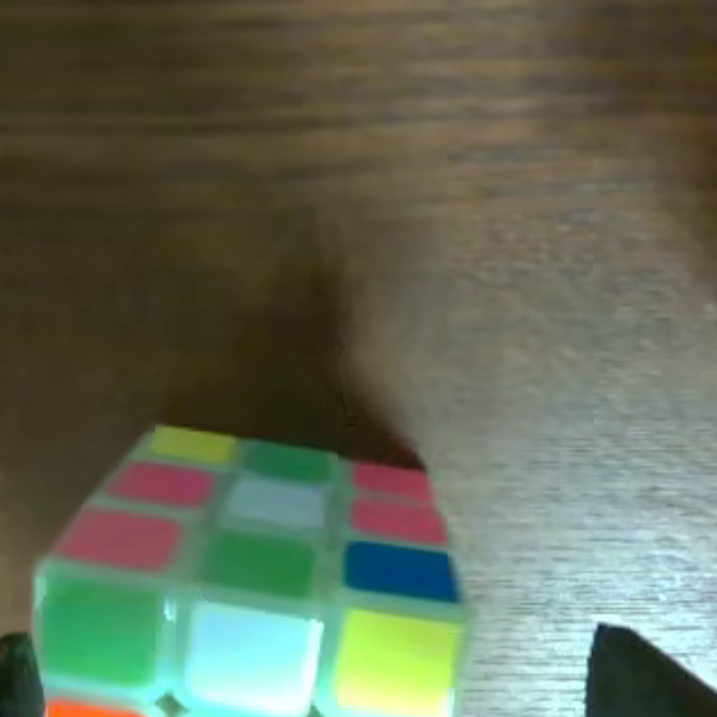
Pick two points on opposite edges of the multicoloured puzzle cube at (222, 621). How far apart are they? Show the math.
Actual size: about 5.7 cm
Edges: (35, 621), (464, 621)
Apparent size = 464 - 35 = 429 px
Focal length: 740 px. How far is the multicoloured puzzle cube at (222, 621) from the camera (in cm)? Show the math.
Depth = focal length * actual size / apparent size = 740 * 5.7 / 429 = 9.8 cm
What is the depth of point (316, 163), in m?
0.131
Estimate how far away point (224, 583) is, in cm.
9.9
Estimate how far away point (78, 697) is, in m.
0.100
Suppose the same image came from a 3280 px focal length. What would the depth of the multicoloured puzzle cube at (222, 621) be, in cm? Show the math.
Depth = focal length * actual size / apparent size = 3280 * 5.7 / 429 = 43.6 cm
